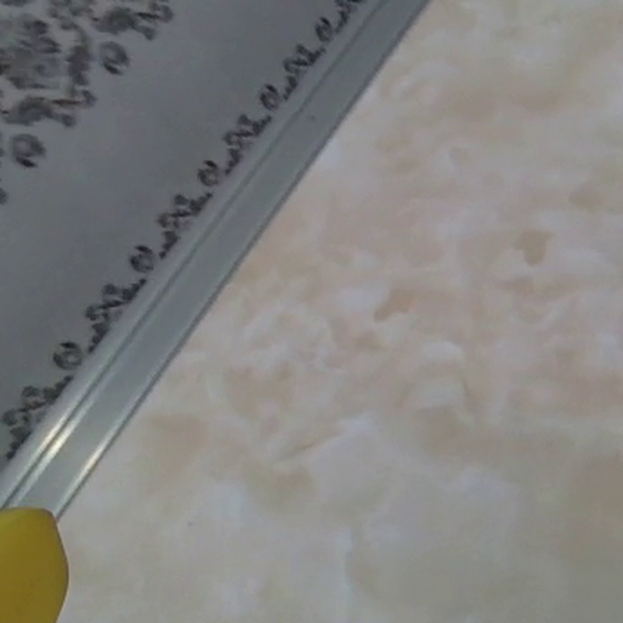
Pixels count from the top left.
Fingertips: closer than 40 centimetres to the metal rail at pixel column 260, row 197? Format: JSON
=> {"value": true}
